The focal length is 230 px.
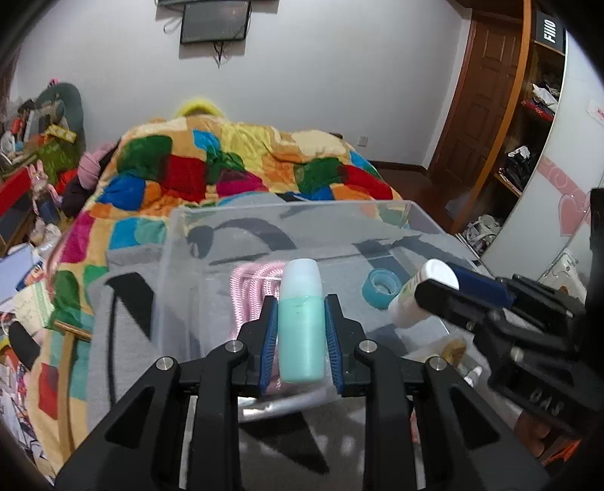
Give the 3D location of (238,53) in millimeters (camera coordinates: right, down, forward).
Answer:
(-399, -1182, 1031)

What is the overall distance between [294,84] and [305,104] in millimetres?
179

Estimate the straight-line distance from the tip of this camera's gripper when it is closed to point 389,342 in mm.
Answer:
112

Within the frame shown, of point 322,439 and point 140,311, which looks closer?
point 322,439

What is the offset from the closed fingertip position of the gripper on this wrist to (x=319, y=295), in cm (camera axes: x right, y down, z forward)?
(0.9, -0.9, -1.4)

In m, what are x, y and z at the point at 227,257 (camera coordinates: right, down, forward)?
(-0.072, 0.013, 0.214)

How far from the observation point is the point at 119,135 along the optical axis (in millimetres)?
1071

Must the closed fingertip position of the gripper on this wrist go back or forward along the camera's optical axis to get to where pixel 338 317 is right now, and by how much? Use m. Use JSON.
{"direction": "back", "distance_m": 0.034}

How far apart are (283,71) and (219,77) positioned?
416mm

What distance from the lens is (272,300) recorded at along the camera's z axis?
0.374 feet

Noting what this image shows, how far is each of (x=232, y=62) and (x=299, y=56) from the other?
1.447 feet

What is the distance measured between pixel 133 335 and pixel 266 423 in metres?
0.133

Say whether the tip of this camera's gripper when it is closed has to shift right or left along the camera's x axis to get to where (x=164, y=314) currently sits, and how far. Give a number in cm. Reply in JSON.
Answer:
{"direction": "left", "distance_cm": 7.3}

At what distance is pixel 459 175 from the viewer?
1.750 meters

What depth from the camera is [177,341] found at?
116mm

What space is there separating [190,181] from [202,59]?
3.626 ft

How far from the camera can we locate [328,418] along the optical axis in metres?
0.133

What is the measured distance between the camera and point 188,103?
116.2cm

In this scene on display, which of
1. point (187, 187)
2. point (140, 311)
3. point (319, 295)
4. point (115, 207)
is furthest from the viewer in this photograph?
point (187, 187)

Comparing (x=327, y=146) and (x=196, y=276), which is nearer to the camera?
(x=196, y=276)

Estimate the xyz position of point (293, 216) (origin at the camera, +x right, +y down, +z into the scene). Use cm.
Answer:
(-0.8, -2.5, 20.9)

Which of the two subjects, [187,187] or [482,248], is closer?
[187,187]

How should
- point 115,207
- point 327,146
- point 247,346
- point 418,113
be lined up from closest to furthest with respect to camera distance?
1. point 247,346
2. point 115,207
3. point 327,146
4. point 418,113

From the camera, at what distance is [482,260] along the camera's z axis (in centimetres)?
111.4

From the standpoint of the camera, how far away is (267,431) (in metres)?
0.121

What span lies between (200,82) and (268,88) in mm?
455

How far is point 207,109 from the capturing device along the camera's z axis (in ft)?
4.009
